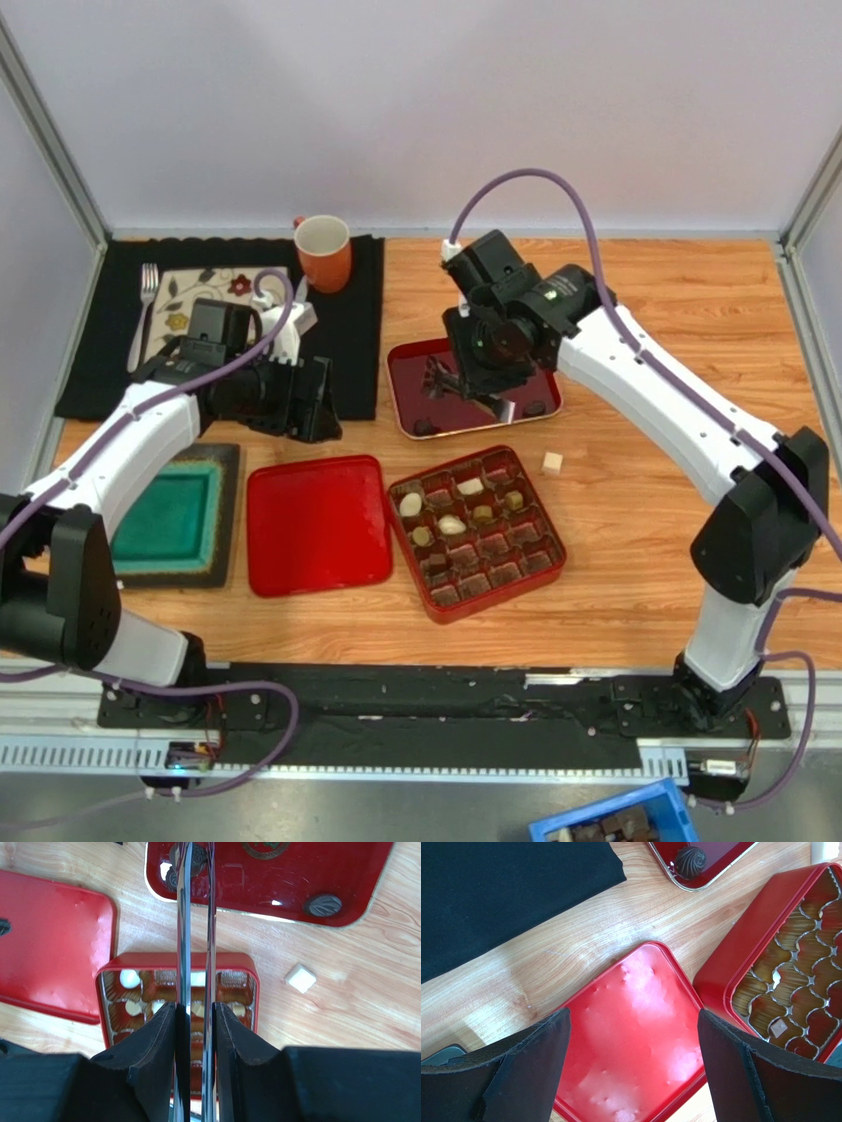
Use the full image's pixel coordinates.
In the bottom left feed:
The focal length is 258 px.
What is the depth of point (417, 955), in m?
0.29
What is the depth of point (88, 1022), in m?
0.38
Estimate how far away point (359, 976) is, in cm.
30.8
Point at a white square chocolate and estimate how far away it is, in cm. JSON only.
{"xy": [300, 978], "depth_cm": 30.4}
